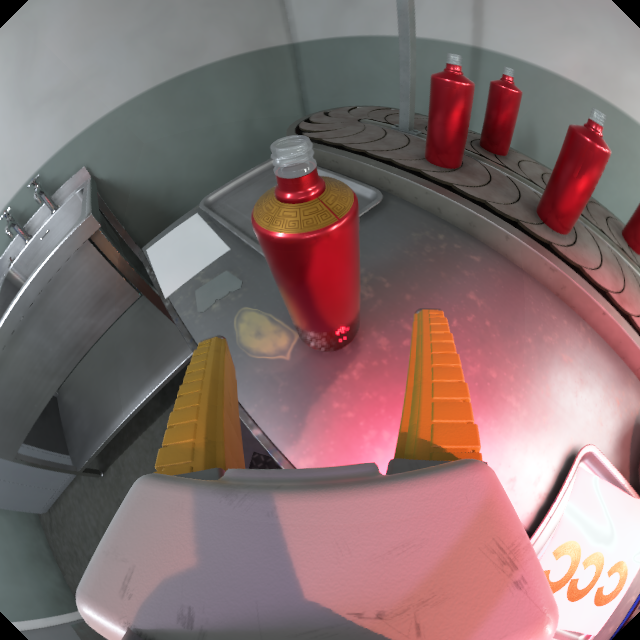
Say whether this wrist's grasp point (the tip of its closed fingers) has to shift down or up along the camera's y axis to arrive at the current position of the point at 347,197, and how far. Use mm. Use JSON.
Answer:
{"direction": "up", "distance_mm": 102}

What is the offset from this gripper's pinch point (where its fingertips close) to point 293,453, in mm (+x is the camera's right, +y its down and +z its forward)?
(-30, 136, 99)

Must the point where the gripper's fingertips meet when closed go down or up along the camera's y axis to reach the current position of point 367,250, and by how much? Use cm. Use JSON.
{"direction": "up", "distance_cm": 12.5}

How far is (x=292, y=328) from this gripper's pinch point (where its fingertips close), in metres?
0.184

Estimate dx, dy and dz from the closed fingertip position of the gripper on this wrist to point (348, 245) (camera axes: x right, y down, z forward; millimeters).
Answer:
(21, -68, 16)

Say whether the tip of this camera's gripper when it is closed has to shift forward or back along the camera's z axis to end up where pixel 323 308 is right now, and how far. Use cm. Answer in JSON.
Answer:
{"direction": "forward", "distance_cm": 6.6}

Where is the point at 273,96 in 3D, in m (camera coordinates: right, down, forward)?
(-0.251, -1.205, 1.029)

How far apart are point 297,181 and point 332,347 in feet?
0.661

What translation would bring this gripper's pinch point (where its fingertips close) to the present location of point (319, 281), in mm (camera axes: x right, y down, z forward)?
(-1, -44, 32)

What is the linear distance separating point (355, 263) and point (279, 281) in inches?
2.58

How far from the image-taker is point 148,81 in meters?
0.581

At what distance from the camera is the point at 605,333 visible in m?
0.250

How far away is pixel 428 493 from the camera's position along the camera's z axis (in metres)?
0.036

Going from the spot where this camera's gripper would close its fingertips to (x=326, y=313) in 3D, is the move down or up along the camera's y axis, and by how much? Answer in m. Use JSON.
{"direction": "up", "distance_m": 0.020}

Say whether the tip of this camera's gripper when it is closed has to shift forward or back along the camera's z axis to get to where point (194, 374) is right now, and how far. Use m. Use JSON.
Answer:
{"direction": "back", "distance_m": 0.053}

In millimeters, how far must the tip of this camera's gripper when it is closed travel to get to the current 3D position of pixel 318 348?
148

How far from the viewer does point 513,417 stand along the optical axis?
245 mm

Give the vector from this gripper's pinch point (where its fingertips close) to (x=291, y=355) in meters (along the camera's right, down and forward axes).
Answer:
(-0.036, 0.031, 0.160)

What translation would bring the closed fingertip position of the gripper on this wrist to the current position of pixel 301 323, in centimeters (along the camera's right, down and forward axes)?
(-1.9, -1.1, 10.2)
